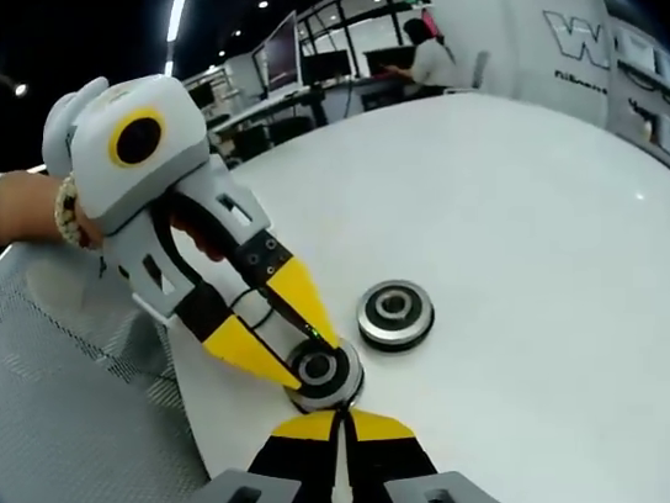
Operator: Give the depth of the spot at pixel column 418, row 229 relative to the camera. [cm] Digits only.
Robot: 21.1
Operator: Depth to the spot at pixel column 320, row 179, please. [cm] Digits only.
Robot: 34.1
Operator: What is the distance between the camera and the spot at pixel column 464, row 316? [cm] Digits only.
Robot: 14.0
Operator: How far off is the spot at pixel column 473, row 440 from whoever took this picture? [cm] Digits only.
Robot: 8.5
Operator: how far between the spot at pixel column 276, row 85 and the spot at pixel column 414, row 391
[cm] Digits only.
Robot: 89.8
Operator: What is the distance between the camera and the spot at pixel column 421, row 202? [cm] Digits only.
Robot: 24.2
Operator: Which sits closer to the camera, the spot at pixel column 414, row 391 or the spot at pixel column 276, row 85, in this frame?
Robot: spot at pixel column 414, row 391
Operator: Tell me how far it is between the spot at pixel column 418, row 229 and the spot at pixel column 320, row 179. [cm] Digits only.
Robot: 17.5
